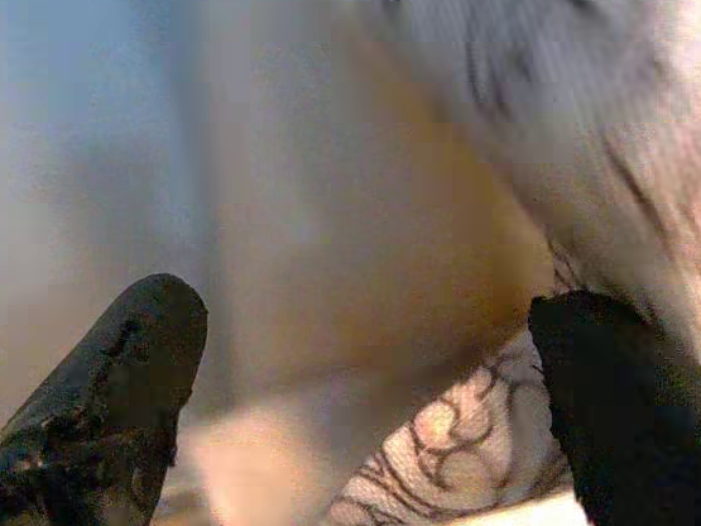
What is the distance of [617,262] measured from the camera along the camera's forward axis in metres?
0.086

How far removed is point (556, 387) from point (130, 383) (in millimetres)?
68

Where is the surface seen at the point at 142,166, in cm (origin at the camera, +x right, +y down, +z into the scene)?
(-6.4, -2.9, 15.4)

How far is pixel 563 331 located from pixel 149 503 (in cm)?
6.9

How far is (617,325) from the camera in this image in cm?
7.9

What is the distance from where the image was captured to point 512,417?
0.098 meters

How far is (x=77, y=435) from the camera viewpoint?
0.059 meters

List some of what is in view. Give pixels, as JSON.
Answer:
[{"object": "pillow", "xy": [585, 100]}]

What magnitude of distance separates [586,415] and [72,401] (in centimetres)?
7.3

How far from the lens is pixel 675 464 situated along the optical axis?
0.063 meters

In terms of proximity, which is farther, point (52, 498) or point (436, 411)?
point (436, 411)

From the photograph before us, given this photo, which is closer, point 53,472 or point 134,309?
point 53,472

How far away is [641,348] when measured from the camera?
74 mm

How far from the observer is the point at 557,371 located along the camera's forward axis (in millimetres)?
88

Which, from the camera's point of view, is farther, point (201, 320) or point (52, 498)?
point (201, 320)

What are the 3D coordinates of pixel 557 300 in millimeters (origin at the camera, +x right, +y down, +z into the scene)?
(35, 6, 89)

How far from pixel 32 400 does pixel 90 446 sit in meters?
0.011

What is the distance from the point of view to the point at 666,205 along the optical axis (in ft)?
0.240
